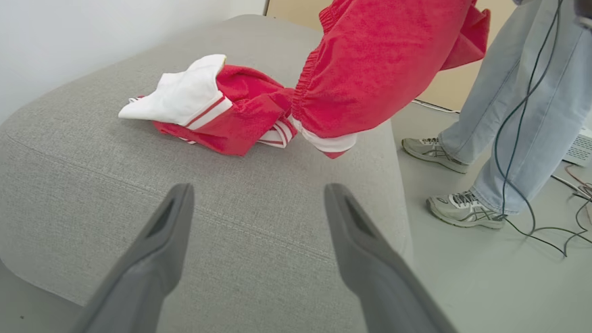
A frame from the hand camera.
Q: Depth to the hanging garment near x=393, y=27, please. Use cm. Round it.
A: 26 cm
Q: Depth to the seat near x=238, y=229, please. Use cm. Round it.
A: 34 cm
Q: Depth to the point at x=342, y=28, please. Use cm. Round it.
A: 27 cm
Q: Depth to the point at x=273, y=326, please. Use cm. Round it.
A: 37 cm
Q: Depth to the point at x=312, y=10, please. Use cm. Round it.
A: 164 cm
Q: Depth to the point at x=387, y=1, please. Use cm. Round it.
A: 25 cm
